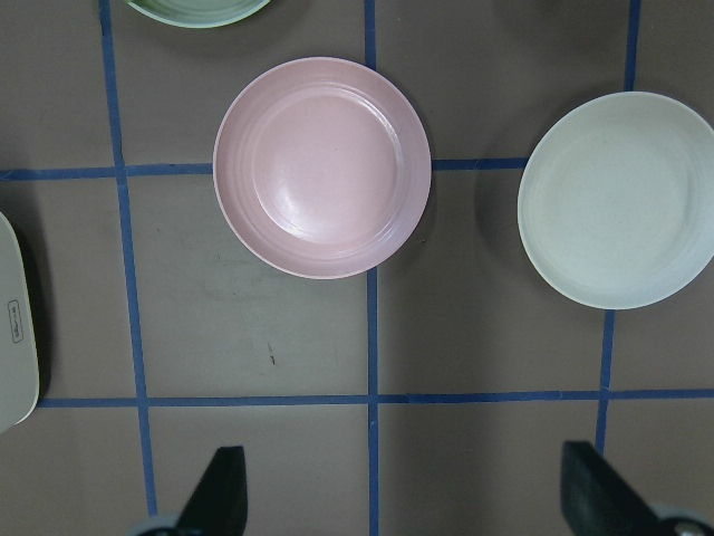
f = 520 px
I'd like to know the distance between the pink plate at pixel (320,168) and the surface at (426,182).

roughly 0.102 metres

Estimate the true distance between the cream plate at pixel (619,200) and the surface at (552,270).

roughly 0.092 metres

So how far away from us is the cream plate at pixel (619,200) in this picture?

roughly 0.499 metres

